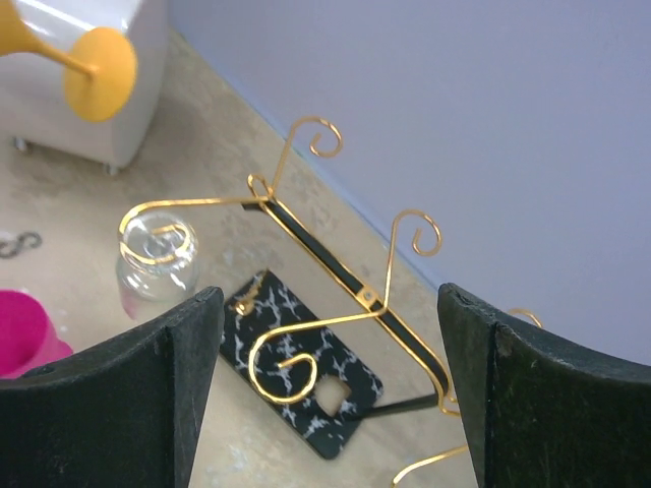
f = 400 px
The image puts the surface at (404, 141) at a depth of 62 cm.
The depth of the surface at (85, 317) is 52 cm.
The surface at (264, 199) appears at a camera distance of 37 cm.
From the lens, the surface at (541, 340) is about 9 cm away.
